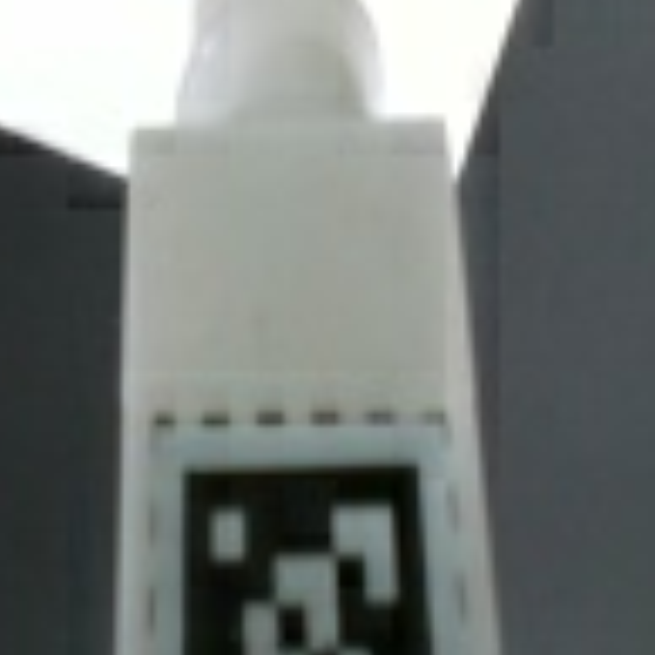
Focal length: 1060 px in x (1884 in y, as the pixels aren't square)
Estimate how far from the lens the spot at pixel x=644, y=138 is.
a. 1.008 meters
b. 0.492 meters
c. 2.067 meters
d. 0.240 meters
d.
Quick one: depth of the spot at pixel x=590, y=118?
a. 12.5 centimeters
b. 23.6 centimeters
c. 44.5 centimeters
b.
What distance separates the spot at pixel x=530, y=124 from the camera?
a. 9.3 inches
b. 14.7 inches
a.
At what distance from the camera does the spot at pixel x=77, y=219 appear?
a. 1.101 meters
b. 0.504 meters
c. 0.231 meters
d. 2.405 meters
c.
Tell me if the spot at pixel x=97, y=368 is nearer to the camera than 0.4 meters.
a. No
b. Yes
b.
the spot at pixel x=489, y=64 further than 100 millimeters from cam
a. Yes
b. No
a.
